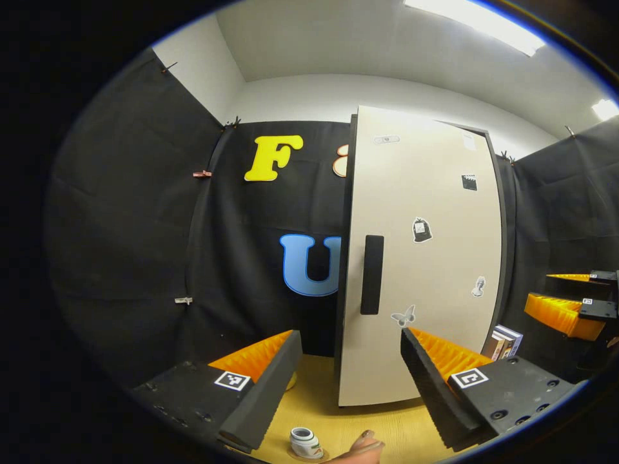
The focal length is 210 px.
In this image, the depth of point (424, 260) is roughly 0.376 m.
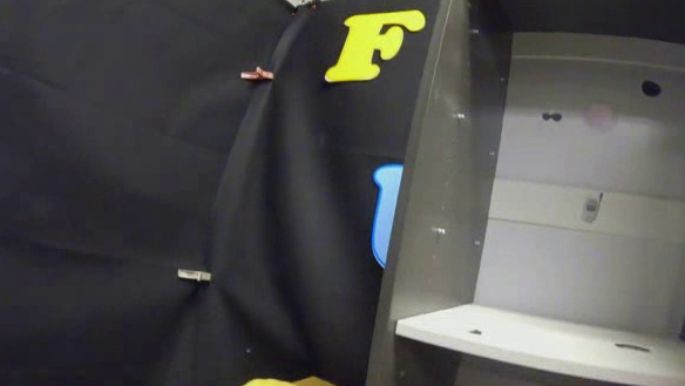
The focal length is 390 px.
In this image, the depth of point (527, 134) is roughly 0.556 m.
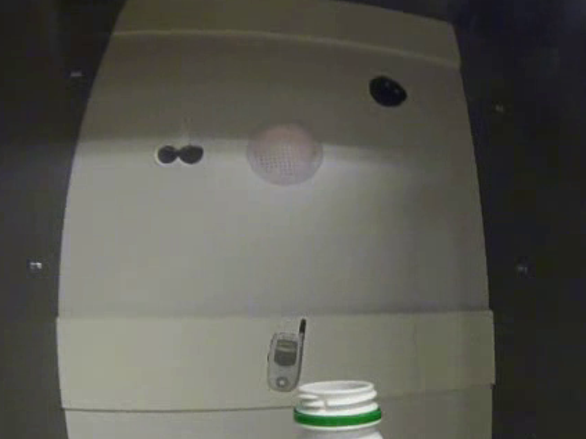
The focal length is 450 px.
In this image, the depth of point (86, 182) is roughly 0.352 m.
